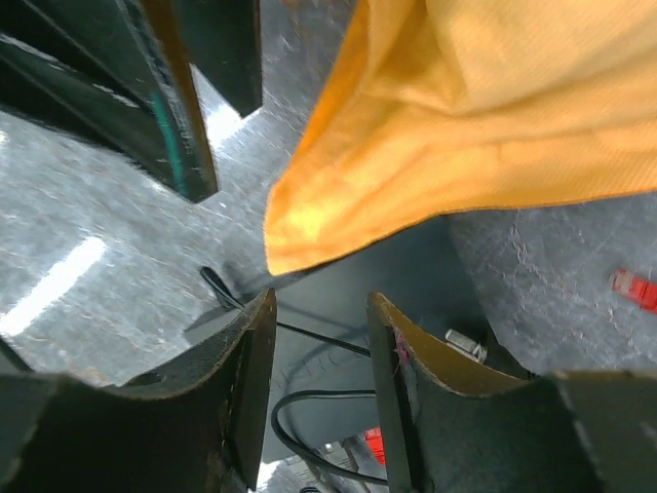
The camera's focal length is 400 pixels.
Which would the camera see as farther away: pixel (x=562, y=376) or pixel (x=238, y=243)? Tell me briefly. Pixel (x=238, y=243) is more distant.
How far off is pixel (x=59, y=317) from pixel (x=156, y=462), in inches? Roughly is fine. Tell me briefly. That's roughly 11 in.
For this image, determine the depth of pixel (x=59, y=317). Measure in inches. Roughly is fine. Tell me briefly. 11 in, roughly.
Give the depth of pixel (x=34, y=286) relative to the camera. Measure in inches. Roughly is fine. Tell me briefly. Roughly 11 in.
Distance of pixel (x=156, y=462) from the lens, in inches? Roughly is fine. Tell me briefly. I'd say 2 in.
